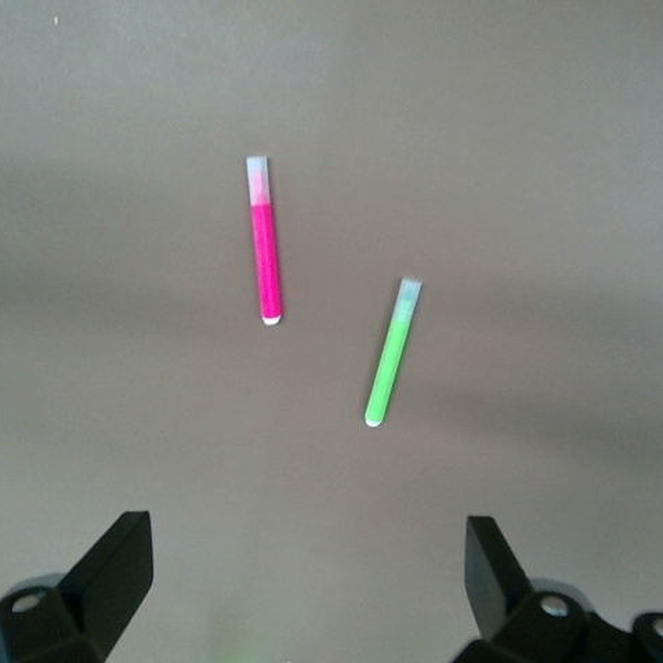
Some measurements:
1. Which way should I push the magenta-pink pen at x=258, y=178 to get it farther from the green pen at x=409, y=290: left or right, from the camera's view? Format: JSON
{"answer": "left"}
2. If the magenta-pink pen at x=258, y=178 tows the green pen at x=409, y=290 behind it, which way is the pair heading in the image, left or right? Format: JSON
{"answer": "left"}
